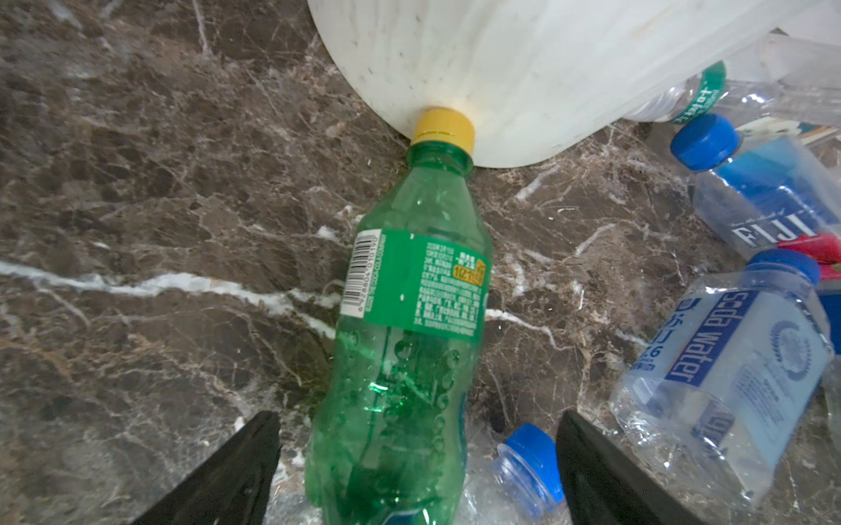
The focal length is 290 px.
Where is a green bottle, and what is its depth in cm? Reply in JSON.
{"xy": [410, 318], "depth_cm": 10.0}
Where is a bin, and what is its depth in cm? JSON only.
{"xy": [500, 68], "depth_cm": 10.7}
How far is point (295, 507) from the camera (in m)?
0.134
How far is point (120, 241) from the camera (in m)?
0.130
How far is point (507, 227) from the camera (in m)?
0.184
